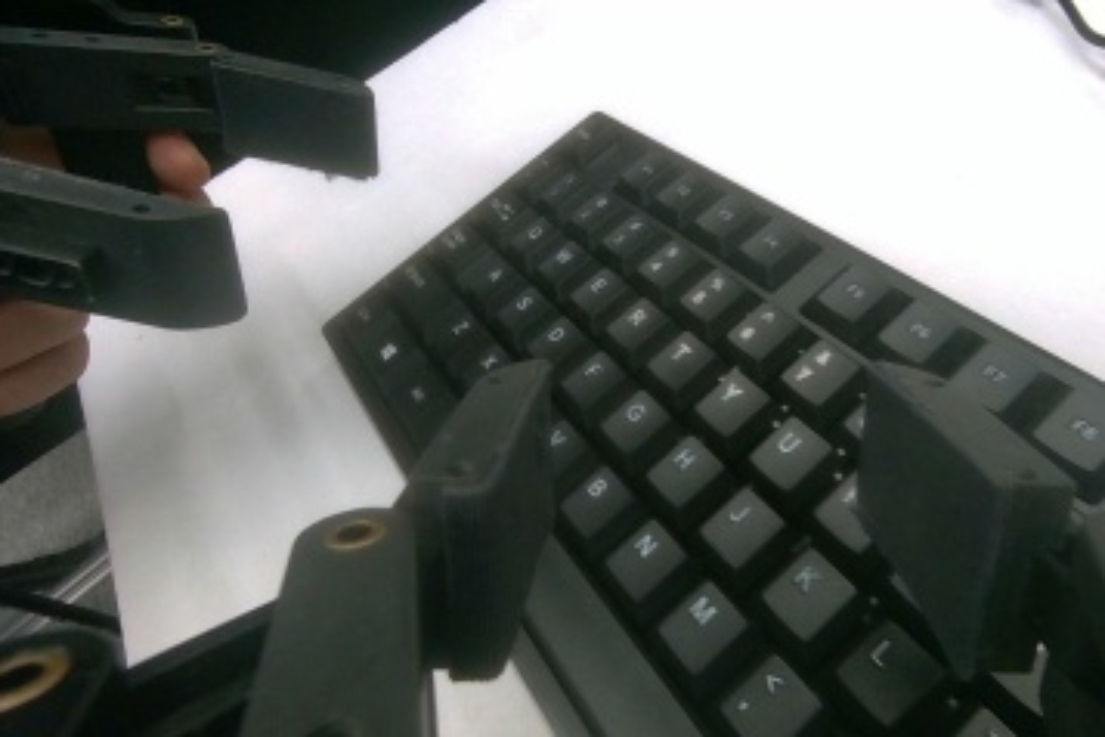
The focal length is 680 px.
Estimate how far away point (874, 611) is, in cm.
12.3
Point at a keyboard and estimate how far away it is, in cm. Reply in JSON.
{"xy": [722, 620], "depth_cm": 13.0}
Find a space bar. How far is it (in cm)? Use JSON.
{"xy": [617, 692], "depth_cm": 13.0}
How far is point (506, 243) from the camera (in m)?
0.22
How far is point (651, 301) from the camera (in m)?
0.19
